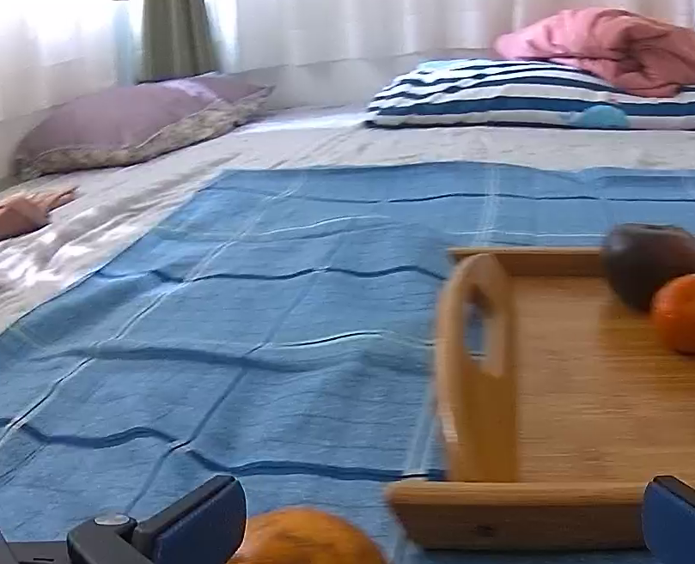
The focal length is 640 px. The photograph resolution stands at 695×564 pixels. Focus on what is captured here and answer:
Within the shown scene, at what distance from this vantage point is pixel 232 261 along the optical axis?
20.10 inches

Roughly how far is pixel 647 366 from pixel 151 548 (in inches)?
10.25

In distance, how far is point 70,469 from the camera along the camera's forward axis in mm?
269

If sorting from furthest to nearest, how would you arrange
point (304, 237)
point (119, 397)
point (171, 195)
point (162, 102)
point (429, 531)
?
point (162, 102) → point (171, 195) → point (304, 237) → point (119, 397) → point (429, 531)

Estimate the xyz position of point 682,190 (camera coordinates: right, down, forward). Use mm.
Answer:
(347, -102, 605)

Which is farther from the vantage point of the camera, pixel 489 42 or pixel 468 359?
pixel 489 42

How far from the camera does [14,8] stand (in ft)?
3.86

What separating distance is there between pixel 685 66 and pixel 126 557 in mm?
1296

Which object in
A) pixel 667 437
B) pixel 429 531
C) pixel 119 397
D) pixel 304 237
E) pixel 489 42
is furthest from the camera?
pixel 489 42

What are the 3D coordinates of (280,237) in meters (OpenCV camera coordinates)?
(-0.058, -0.038, 0.549)

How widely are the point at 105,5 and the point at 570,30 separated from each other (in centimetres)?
116.1

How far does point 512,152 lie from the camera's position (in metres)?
0.91

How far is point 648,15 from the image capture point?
152.5cm

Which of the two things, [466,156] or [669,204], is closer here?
[669,204]

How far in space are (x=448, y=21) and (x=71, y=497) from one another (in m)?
1.66

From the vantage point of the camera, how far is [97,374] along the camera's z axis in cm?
35.4

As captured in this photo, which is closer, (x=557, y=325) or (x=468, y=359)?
(x=468, y=359)

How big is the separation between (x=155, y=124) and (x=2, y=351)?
1020mm

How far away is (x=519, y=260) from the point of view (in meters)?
0.41

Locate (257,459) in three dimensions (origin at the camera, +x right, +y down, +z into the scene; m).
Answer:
(-0.040, 0.076, 0.269)

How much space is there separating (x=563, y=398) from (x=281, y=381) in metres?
0.14

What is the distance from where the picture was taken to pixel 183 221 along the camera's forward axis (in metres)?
0.61

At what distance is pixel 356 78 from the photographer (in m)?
1.75
